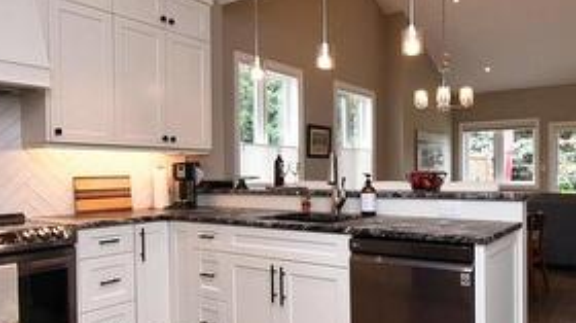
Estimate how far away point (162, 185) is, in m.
3.589
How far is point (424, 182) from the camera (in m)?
2.662
